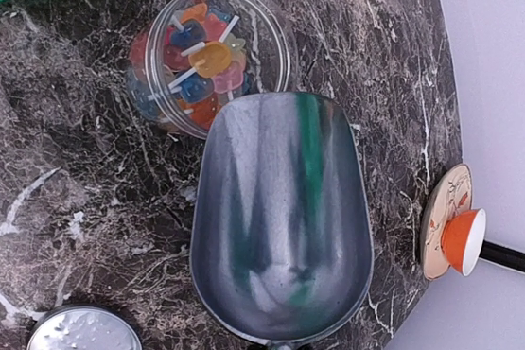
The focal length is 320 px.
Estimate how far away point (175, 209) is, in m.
0.211
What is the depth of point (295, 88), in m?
0.254
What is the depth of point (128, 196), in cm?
18.8
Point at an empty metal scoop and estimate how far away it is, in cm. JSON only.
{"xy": [282, 221], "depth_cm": 9.7}
